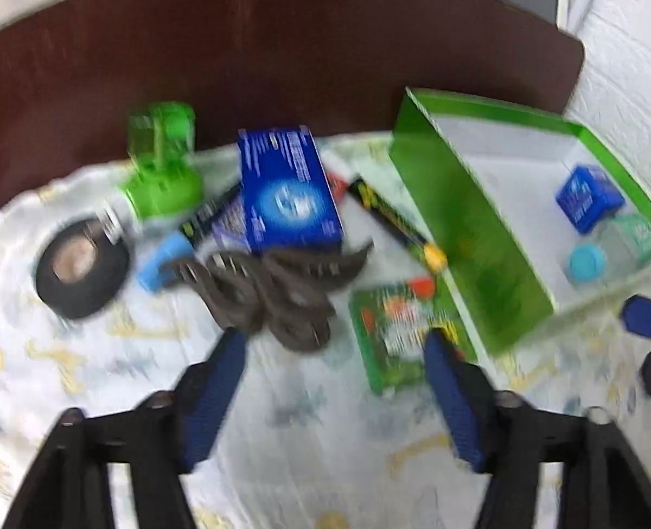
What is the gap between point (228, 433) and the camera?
0.15 meters

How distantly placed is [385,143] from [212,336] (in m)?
0.22

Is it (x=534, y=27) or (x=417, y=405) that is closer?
(x=417, y=405)

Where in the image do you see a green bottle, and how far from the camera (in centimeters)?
[162,164], 19.0 centimeters

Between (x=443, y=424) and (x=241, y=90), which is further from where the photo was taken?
(x=241, y=90)

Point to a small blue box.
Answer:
(589,203)

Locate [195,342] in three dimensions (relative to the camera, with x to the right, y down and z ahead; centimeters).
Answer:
(-7.4, 4.5, 17.5)

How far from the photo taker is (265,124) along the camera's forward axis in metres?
0.24

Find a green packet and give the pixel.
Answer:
(401,336)

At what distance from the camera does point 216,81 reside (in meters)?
0.20

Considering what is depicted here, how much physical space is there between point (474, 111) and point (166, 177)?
272 millimetres

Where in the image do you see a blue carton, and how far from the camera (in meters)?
[287,192], 0.202 meters

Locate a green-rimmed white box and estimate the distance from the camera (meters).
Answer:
(468, 224), 0.196 meters

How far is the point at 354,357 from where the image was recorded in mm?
183

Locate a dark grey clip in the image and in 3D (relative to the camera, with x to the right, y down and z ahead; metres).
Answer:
(279, 295), at (-0.023, 0.015, 0.163)

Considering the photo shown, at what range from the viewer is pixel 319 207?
0.648 ft

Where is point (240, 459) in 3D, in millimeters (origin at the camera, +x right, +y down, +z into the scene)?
(-43, 97, 142)

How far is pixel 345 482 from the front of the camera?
0.461 feet

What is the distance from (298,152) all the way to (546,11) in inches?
14.47

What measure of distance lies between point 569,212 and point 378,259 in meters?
0.23

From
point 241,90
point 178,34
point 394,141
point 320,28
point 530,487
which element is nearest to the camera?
point 530,487

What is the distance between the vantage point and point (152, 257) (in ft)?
0.61

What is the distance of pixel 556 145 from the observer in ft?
1.07
